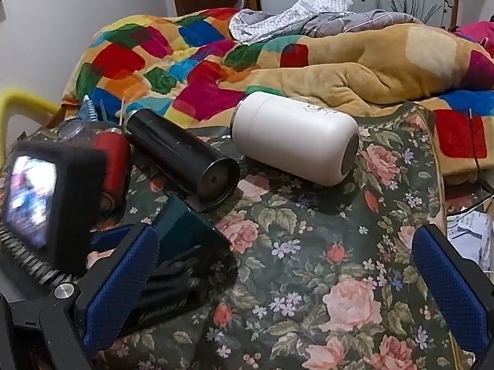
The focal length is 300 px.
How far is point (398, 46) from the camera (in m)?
0.617
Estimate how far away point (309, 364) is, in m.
0.198
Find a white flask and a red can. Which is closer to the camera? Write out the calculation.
White flask: at (306, 140), depth ≈ 30.6 cm
Red can: at (111, 140), depth ≈ 36.8 cm
Depths: 30.6 < 36.8
Answer: white flask
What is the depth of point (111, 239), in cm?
22.0
